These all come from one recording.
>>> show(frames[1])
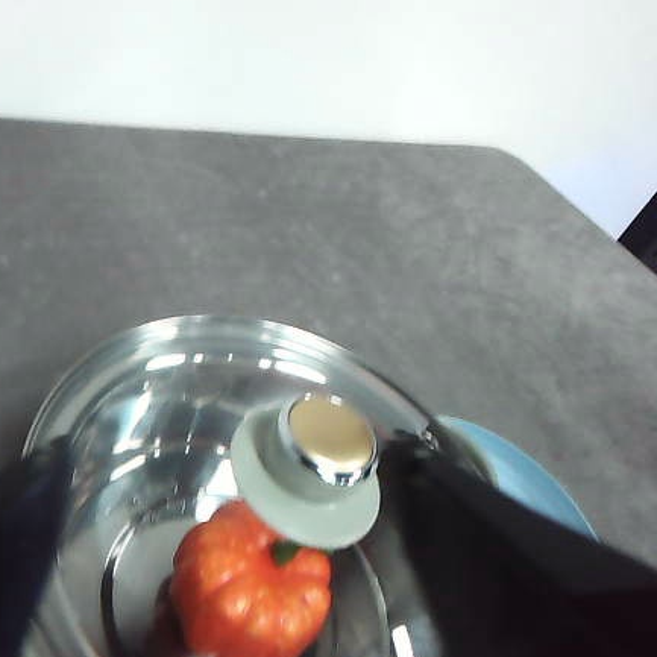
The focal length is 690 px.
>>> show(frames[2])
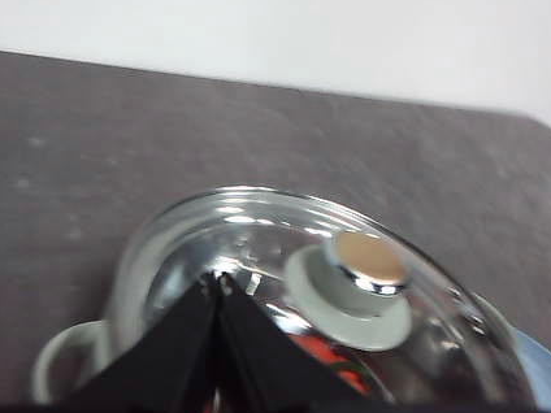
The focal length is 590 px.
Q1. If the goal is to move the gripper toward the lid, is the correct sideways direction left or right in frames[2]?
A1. Right.

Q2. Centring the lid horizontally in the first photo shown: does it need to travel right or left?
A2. Right.

